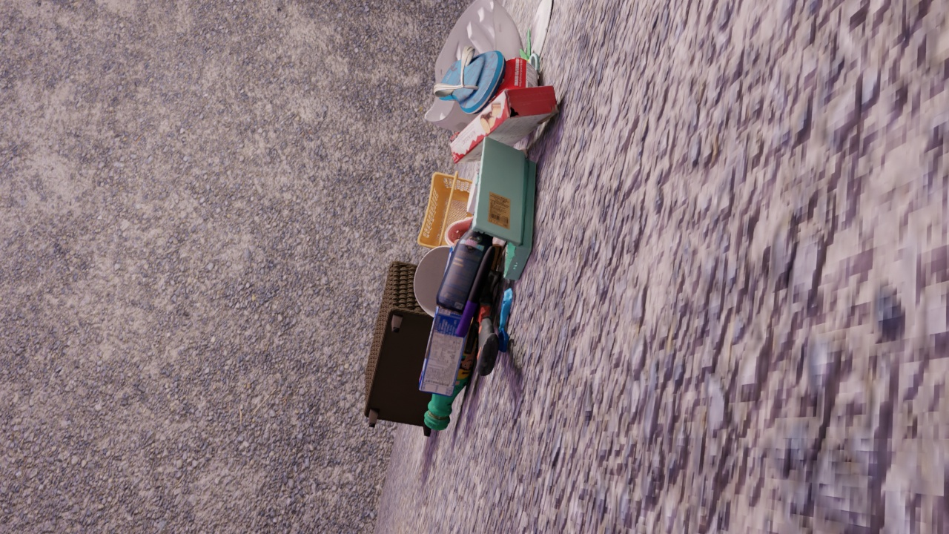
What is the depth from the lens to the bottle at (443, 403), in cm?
114.3
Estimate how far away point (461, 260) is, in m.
0.944
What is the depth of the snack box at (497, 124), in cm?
101.5
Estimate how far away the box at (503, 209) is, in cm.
93.3
